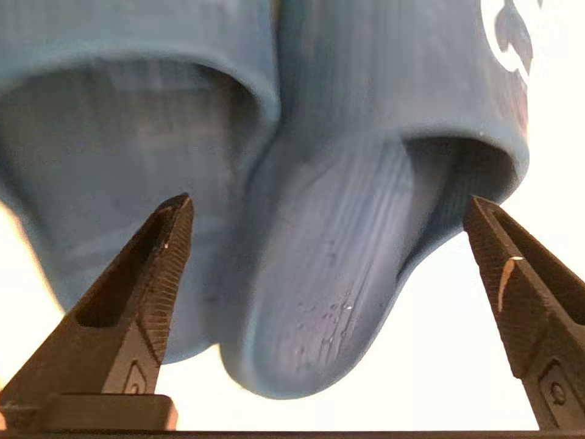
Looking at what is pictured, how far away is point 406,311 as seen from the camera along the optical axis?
0.989 feet

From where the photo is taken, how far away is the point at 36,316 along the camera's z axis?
9.01 inches

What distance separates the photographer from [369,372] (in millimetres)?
319

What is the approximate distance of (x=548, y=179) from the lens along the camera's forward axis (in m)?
0.286

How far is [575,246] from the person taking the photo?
322 millimetres
